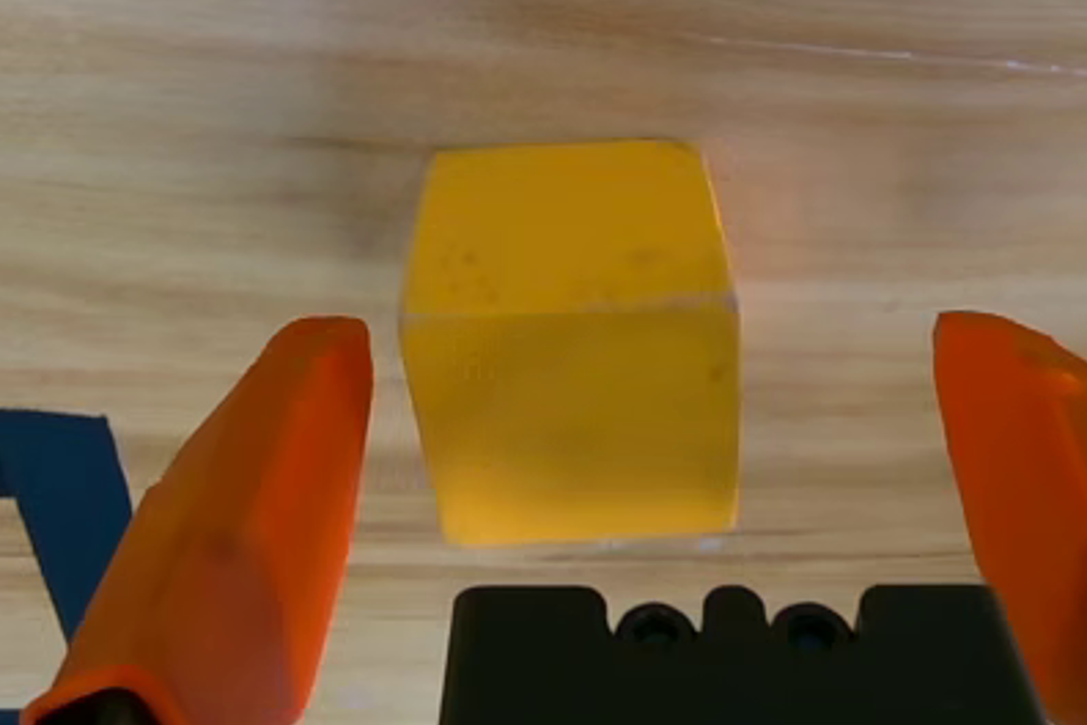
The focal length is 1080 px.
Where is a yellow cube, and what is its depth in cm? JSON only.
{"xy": [572, 339], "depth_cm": 12.2}
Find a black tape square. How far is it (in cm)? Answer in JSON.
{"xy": [34, 490], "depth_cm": 18.7}
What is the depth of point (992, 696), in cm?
7.4
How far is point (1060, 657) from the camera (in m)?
0.114
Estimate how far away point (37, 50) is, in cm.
14.2
